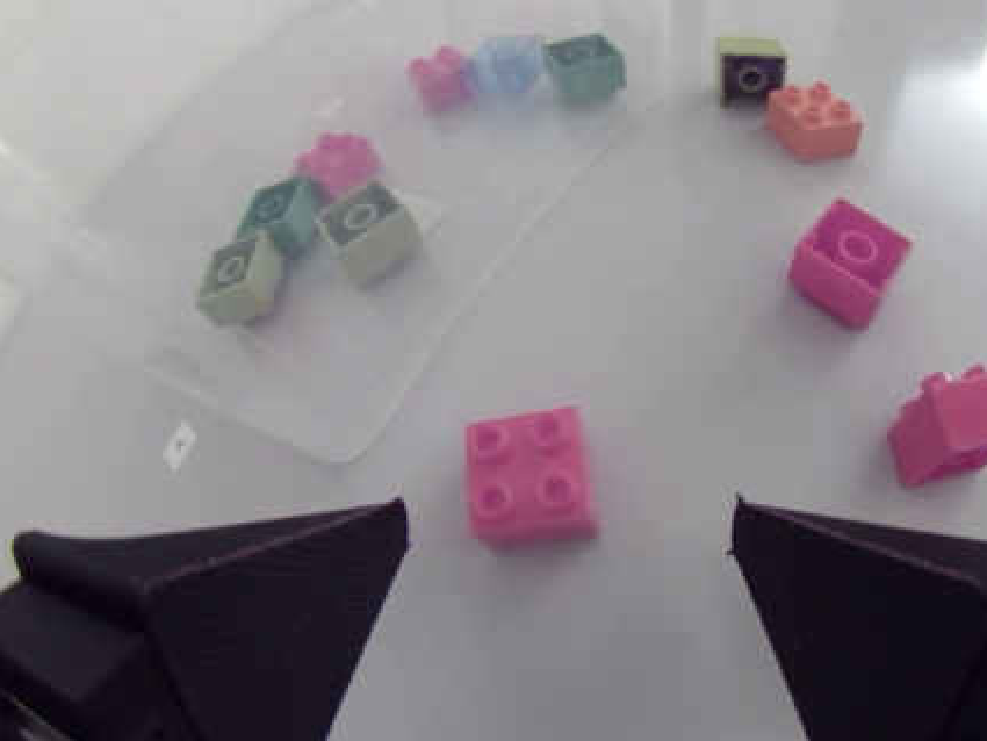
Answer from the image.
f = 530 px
### Any idea how far the green brick near [581, 59] is from the glossy square pink brick near [530, 498]? Tell me briefly.
About 200mm apart.

### At what distance from the camera does the green brick near [581, 59] appear? Tell me briefly.
Roughly 215mm.

### In the real world, how wide is the glossy square pink brick near [530, 498]? Tell me briefly.
Something like 31mm.

### The glossy square pink brick near [530, 498] — depth? Tell me briefly.
I'd estimate 127mm.

